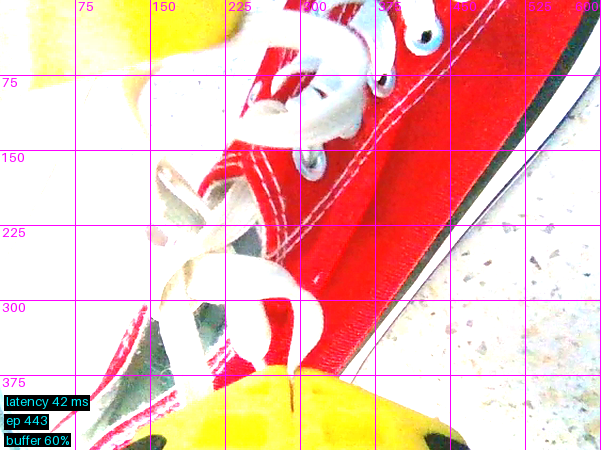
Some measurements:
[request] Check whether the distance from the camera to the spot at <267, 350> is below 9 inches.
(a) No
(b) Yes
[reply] b
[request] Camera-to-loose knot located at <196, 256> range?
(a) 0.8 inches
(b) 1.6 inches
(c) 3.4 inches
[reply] c
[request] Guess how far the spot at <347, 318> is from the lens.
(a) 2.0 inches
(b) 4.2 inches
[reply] b
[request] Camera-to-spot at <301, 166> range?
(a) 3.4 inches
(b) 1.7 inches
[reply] a
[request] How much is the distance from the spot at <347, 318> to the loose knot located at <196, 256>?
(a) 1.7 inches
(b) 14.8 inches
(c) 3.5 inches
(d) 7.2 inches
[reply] a
